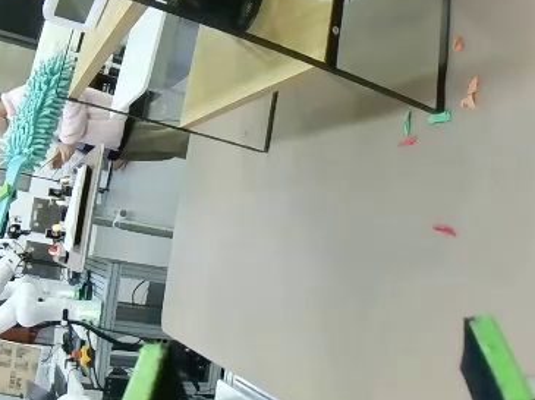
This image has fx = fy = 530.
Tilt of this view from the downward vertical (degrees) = 62
